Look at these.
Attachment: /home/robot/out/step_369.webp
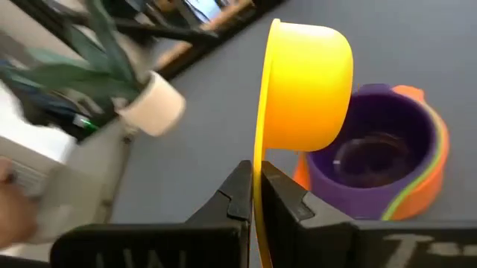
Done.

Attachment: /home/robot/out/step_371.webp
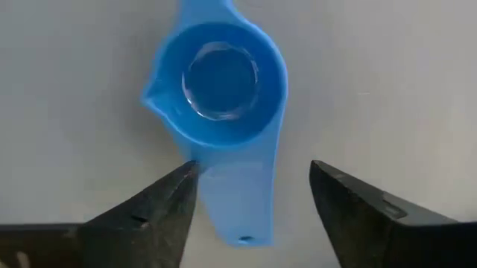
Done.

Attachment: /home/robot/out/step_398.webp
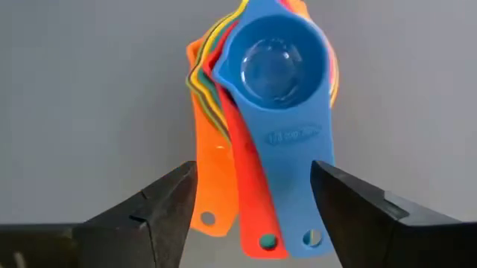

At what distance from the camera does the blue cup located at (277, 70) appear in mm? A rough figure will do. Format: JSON {"estimate_mm": 128}
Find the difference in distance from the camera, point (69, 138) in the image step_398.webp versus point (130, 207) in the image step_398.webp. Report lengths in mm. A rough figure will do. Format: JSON {"estimate_mm": 133}
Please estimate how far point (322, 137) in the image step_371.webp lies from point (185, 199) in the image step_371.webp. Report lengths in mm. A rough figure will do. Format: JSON {"estimate_mm": 86}
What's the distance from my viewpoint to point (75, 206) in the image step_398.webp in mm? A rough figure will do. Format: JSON {"estimate_mm": 193}
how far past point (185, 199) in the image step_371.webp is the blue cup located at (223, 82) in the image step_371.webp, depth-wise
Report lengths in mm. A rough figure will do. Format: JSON {"estimate_mm": 26}
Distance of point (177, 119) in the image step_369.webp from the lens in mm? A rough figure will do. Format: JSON {"estimate_mm": 464}
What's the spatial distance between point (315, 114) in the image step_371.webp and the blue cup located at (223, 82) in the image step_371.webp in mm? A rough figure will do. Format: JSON {"estimate_mm": 54}
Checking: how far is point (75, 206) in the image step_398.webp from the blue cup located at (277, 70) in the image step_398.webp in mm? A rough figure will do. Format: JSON {"estimate_mm": 189}
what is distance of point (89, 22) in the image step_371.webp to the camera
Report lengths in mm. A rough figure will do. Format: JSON {"estimate_mm": 108}
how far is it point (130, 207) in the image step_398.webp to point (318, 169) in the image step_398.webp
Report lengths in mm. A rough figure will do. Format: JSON {"estimate_mm": 70}
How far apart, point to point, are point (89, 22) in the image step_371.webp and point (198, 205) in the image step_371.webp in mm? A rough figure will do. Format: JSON {"estimate_mm": 107}
